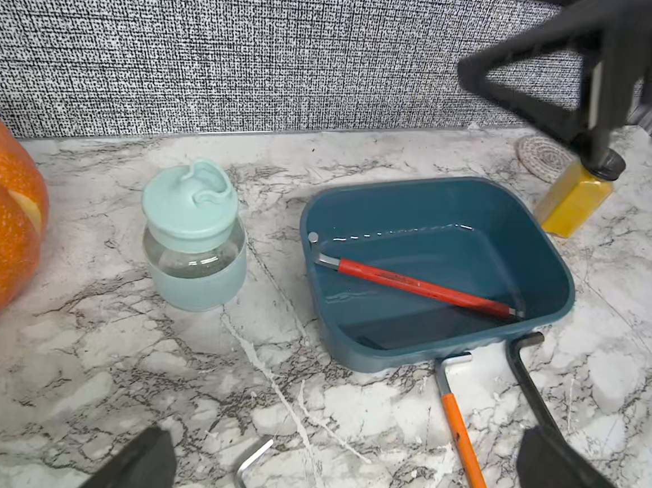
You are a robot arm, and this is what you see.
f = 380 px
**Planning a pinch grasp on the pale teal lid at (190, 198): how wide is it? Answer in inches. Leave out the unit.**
2.4

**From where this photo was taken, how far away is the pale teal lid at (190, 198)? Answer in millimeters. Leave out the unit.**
267

